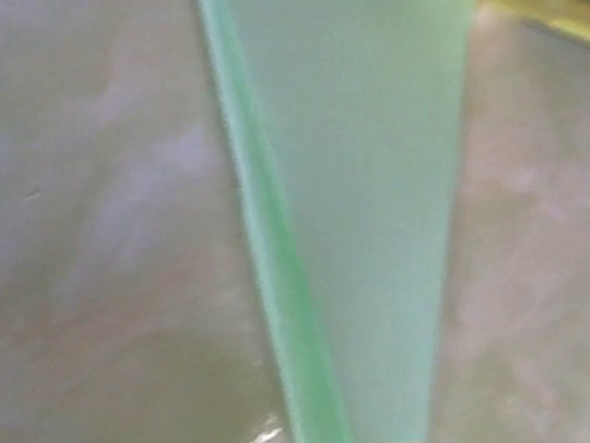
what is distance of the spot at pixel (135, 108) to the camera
About 0.095 m.
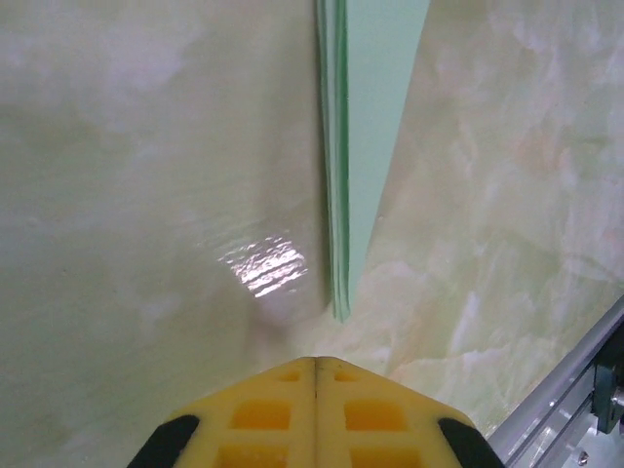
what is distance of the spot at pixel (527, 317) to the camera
About 0.178 m.
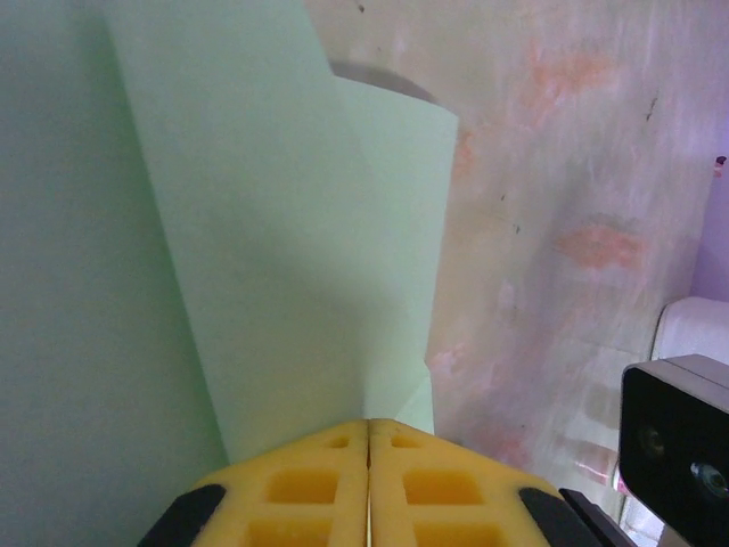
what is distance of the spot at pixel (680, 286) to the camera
About 0.475 m.
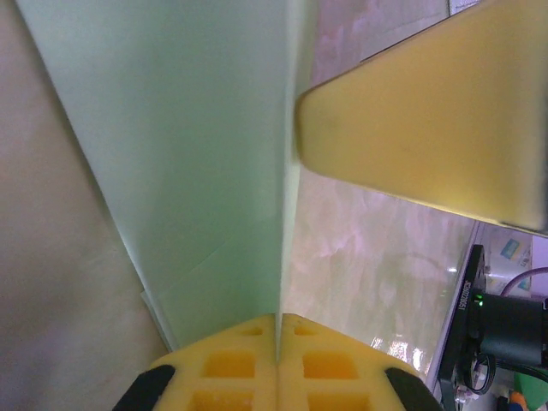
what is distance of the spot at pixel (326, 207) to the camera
About 0.132 m.
